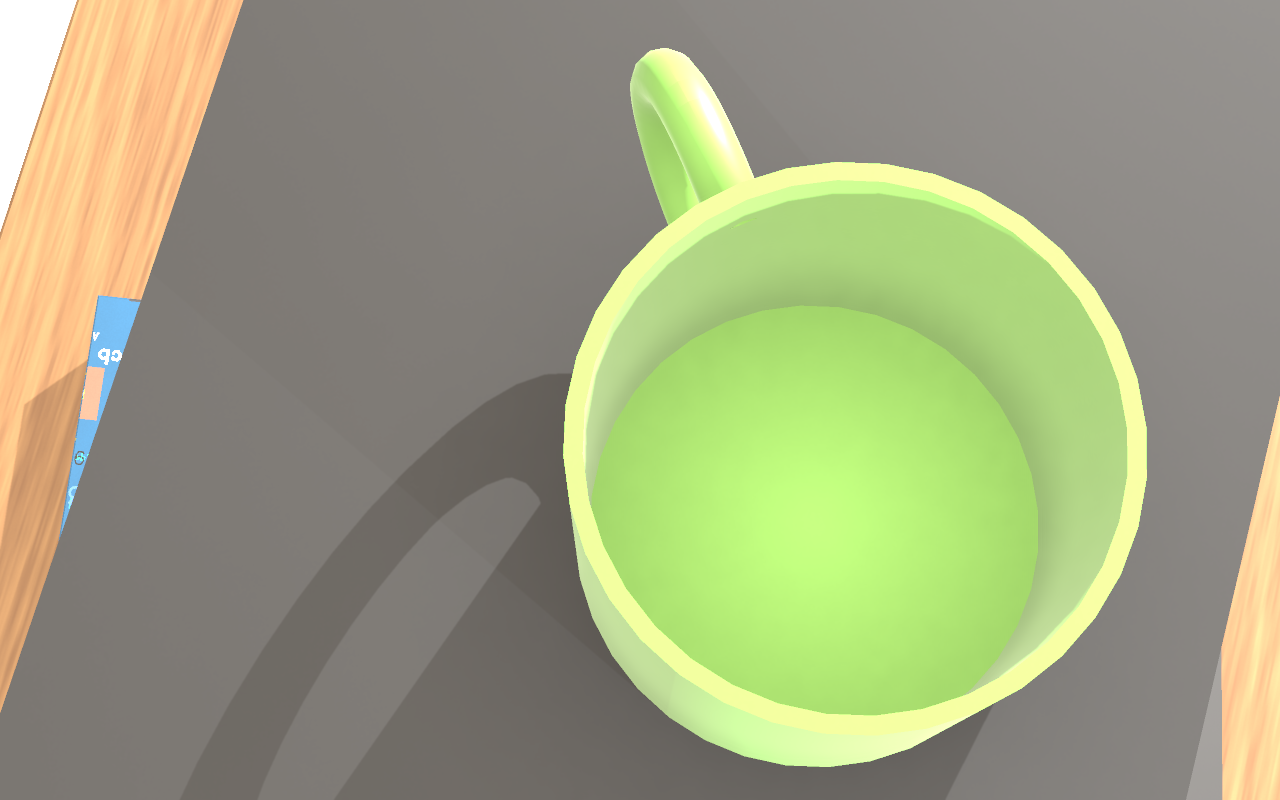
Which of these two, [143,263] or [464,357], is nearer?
[464,357]

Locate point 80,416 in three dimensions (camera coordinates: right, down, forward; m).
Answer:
(-0.253, 0.007, 1.055)

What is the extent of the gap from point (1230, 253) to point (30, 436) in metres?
0.784

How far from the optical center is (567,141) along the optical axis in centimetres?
45.8

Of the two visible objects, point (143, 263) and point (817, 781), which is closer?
point (817, 781)

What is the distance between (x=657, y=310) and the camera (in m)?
0.400

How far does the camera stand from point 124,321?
41.92 inches

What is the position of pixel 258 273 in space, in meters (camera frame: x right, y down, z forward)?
(-0.074, -0.024, 0.452)

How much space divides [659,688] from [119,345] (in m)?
0.709

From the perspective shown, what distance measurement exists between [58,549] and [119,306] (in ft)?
2.108

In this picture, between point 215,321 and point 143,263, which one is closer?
point 215,321

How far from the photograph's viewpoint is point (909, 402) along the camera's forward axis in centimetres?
44.3

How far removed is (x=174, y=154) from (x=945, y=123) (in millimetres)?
755

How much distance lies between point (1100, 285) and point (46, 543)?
0.762m

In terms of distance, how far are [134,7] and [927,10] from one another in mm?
779

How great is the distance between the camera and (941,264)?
1.318 ft

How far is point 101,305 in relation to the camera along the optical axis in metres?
1.066

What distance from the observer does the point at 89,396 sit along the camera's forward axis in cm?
105.7

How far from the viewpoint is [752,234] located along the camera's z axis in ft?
1.281

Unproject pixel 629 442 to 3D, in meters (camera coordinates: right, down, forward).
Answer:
(-0.002, 0.008, 0.441)

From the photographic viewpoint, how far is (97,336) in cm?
106.3
